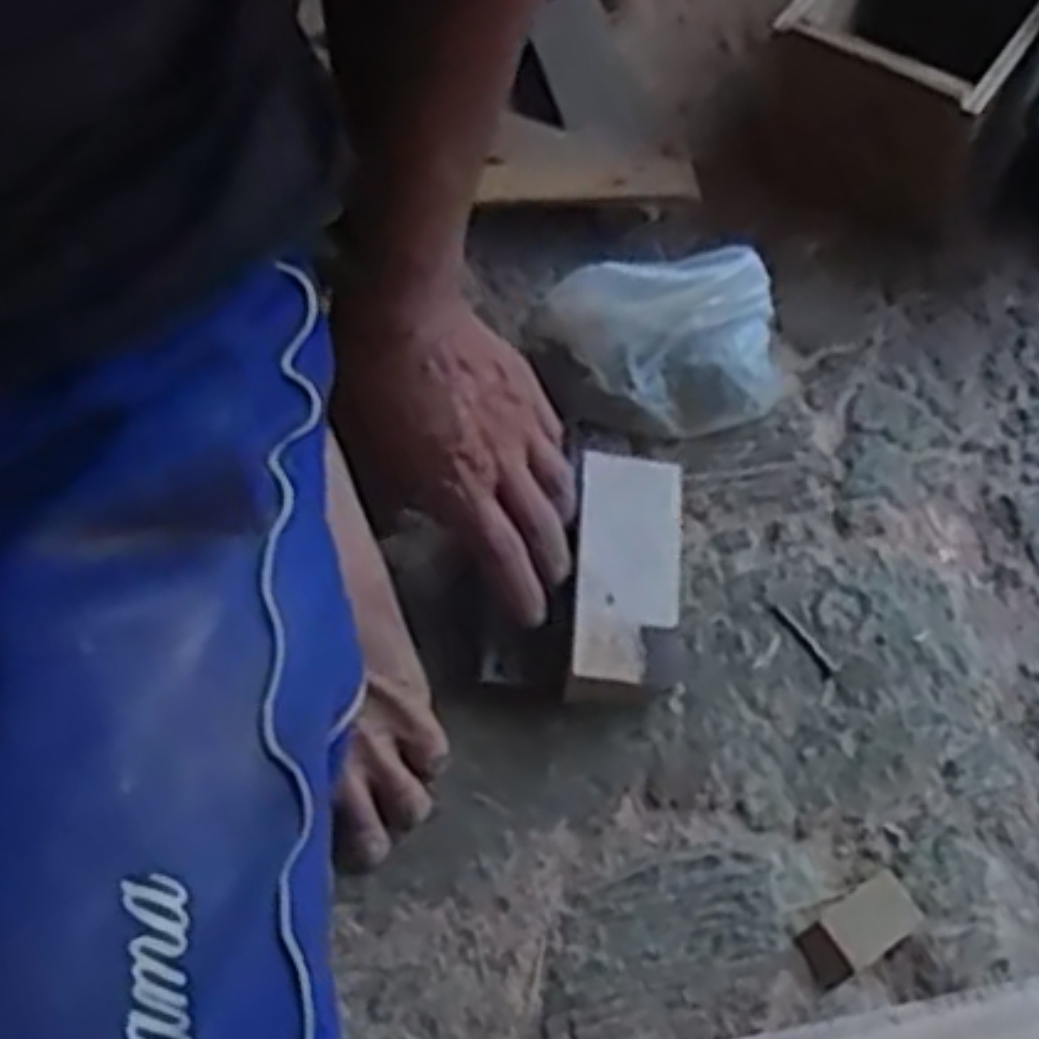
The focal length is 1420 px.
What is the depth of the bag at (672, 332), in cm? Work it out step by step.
Edges: (532, 343), (774, 343)
Actual size ≈ 13.0 cm
Apparent size = 774 - 532 = 242 px
Distance = focal length * actual size / apparent size = 1420 * 13.0 / 242 = 76.3 cm
